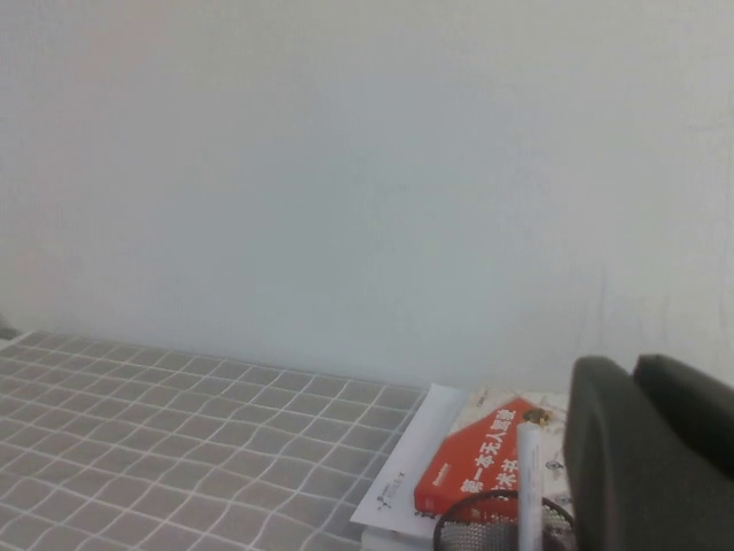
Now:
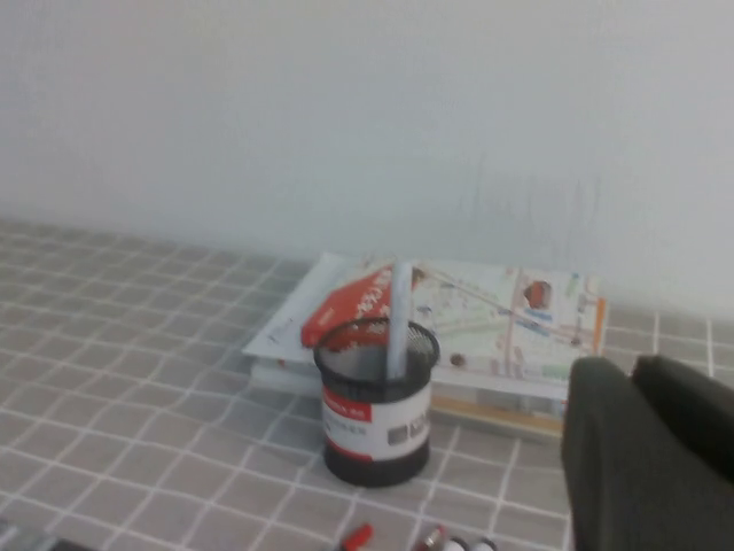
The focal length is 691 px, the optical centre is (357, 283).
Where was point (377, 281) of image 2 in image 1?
[496, 426]
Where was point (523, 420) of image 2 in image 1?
out of view
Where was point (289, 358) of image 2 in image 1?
[403, 531]
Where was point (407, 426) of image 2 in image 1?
out of view
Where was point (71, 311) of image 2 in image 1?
[174, 456]
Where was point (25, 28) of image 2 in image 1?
[129, 168]
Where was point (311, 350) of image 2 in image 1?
[428, 524]
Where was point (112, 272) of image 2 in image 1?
[215, 406]
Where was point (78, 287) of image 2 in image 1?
[181, 426]
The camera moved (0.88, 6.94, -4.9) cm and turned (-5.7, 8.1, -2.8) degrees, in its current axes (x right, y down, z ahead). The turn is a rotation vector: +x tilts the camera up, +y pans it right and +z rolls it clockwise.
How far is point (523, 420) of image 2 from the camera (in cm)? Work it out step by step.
Same point in image 1: out of view, so can't triangulate
Depth ≈ 55.0 cm
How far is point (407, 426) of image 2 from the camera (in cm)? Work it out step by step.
Same point in image 1: out of view, so can't triangulate
Depth ≈ 49.9 cm
